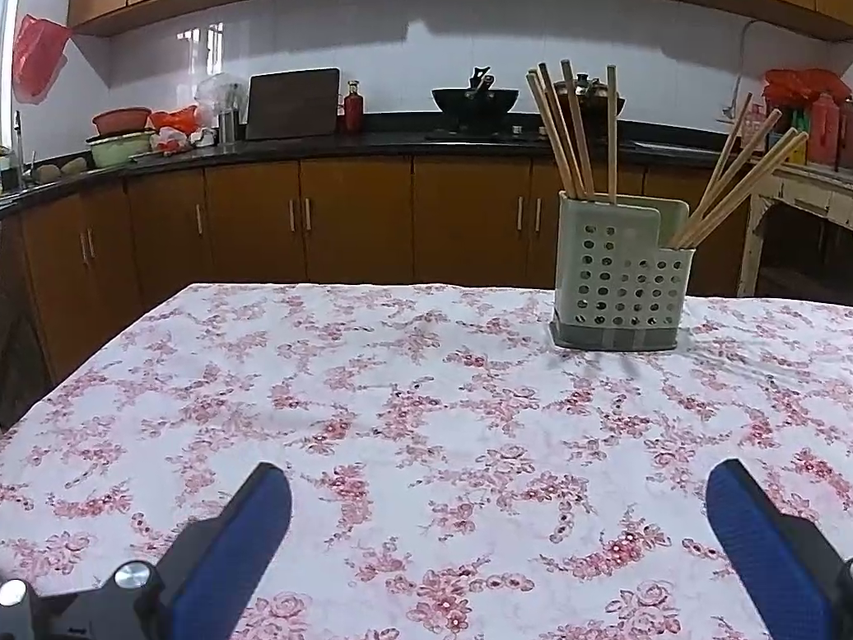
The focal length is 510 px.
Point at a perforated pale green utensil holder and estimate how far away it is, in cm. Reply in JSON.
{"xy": [618, 283], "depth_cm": 47.3}
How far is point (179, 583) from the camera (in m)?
0.07
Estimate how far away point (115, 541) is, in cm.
21.6
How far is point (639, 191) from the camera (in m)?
1.63
